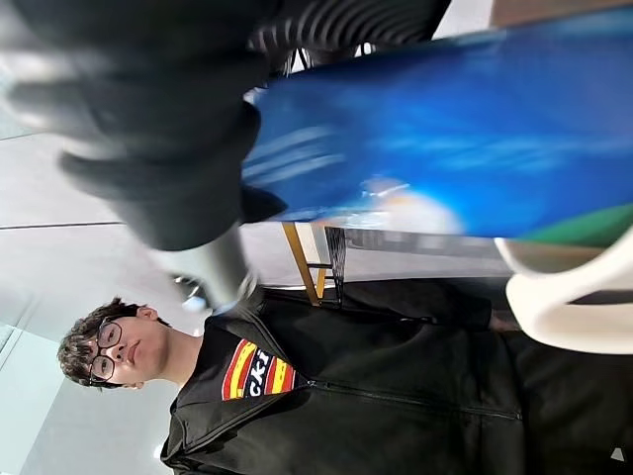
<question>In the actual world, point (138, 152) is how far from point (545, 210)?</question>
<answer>Approximately 12.8 cm.</answer>
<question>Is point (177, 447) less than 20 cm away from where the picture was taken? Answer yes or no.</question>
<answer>No.</answer>
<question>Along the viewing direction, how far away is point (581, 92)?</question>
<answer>Approximately 7.9 cm.</answer>
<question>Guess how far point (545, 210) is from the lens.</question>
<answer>Approximately 10.9 cm.</answer>
